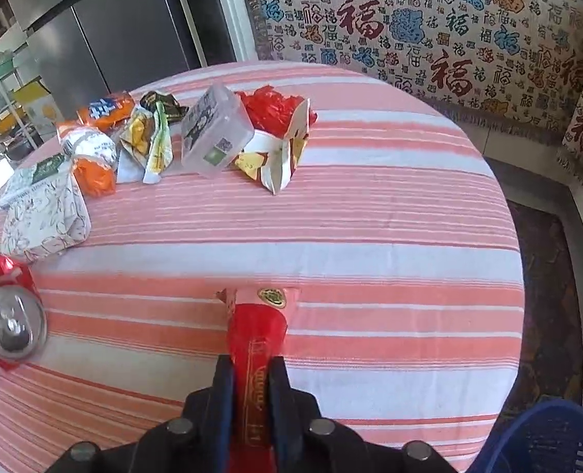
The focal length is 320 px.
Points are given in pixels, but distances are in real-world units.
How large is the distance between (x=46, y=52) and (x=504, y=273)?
57.95 inches

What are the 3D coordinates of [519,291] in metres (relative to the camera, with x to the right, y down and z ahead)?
(0.142, 0.027, 0.156)

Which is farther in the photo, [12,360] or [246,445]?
[12,360]

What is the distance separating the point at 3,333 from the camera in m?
0.134

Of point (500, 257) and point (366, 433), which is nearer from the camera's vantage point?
point (366, 433)

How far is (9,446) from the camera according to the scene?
0.350 feet

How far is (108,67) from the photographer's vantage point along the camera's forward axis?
84.4cm

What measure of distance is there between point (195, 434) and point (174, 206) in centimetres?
19.1

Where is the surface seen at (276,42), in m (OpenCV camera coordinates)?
(-0.021, -0.528, 0.740)

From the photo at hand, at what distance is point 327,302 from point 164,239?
120mm

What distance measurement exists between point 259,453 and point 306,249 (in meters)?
0.123

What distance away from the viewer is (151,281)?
185 mm

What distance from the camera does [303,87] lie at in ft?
1.175

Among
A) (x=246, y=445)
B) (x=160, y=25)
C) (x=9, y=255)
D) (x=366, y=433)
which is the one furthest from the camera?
(x=160, y=25)

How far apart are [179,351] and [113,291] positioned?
0.070 meters

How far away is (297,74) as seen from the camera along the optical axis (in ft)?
1.284

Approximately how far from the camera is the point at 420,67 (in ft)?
2.203

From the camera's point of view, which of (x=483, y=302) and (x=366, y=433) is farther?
(x=483, y=302)

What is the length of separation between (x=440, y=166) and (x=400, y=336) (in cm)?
15.5

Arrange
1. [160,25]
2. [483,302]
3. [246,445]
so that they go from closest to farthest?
[246,445], [483,302], [160,25]

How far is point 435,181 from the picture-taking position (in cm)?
22.4

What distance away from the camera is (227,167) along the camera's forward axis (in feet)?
0.841

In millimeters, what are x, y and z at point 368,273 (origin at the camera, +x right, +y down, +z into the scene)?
(44, 20, 175)
